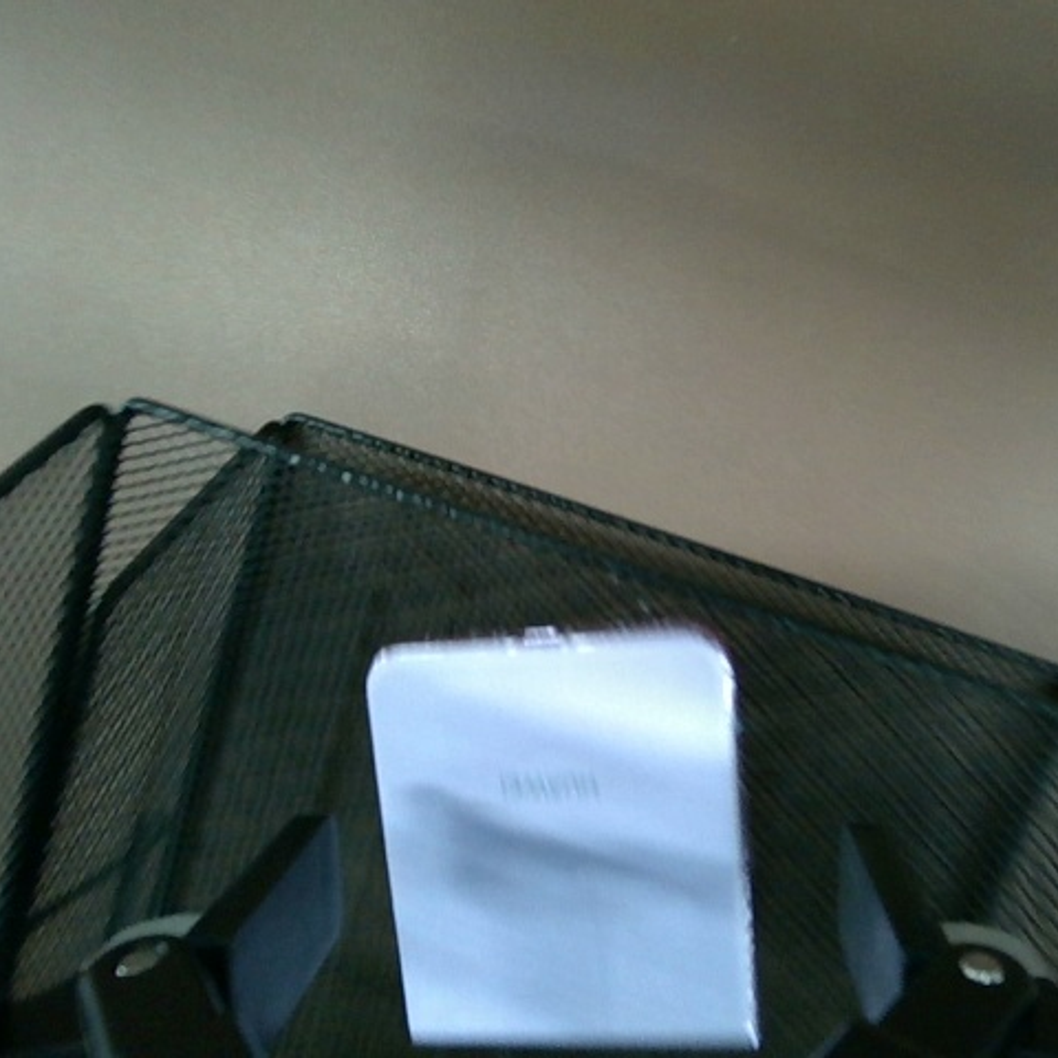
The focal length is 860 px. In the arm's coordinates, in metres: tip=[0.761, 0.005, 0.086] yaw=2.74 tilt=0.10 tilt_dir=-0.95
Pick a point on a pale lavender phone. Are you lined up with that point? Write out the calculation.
Pale lavender phone: pixel (563, 862)
Spot straight below the gripper: (600, 834)
Gap right in the picture ≈ -0.008 m
Gap up in the picture ≈ -0.007 m
Picture right, in the arm's axes = (cos(yaw), sin(yaw)) = (cos(2.74), sin(2.74)) = (-0.920, 0.391)
Picture up, in the arm's axes = (-sin(yaw), cos(yaw)) = (-0.391, -0.920)
Move = gap right * picture right + gap up * picture up = -0.008 * (-0.920, 0.391) + (-0.007) * (-0.391, -0.920) = (0.010, 0.003) m
Target = tip + move = (0.761, 0.005) + (0.010, 0.003) = (0.771, 0.008) m
Length of the move = sqrt(0.010^2 + 0.003^2) = 0.010 m
Lined up (within 0.02 m)? 0.010 < 0.02, so yes
